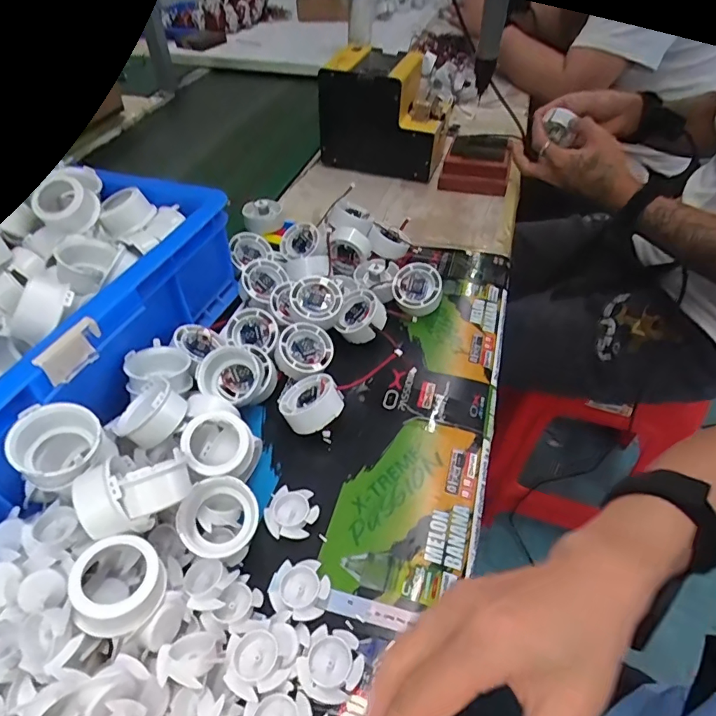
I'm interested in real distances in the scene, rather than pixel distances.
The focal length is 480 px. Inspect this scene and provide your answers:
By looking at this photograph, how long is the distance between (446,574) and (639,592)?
14.5 centimetres

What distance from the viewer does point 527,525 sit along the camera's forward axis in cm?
105.9

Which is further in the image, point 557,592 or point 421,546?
point 421,546

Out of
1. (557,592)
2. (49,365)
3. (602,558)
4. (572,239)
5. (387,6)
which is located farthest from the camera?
(387,6)

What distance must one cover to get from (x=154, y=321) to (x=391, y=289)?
24.9cm

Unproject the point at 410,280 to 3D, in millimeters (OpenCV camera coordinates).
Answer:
(59, -86, 529)

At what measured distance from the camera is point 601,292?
71.1 cm

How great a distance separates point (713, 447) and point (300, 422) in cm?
29.9

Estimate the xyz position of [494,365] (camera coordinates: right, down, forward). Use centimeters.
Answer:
(13.8, 0.7, 48.4)

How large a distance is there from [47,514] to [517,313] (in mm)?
666

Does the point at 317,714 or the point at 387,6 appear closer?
the point at 317,714

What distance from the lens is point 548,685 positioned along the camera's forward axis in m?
0.200

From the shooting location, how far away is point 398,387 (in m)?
0.466

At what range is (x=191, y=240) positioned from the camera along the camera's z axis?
454 millimetres

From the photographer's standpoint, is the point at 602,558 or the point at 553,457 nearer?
the point at 602,558

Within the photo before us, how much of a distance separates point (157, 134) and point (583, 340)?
3.015 feet

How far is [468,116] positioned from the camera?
0.972 meters

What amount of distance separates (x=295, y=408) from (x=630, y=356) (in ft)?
1.696

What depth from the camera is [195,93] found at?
45.35 inches

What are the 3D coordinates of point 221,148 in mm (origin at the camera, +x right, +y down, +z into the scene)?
(-267, -407, 927)

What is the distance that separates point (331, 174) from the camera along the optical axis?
0.788 m

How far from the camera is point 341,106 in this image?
73.3cm

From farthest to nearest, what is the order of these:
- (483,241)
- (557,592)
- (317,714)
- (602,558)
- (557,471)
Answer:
(557,471) → (483,241) → (317,714) → (602,558) → (557,592)
